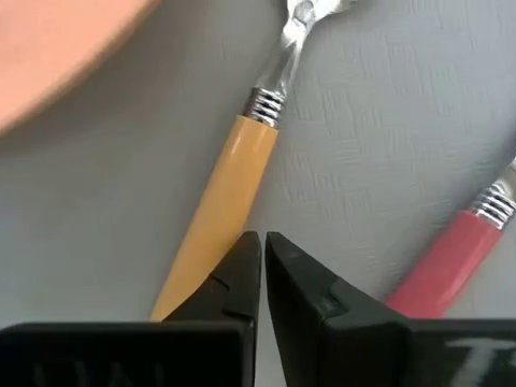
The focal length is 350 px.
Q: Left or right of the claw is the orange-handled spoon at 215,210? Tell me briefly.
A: Measured against the claw, the orange-handled spoon at 215,210 lies left.
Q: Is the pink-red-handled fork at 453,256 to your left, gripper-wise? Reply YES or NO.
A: NO
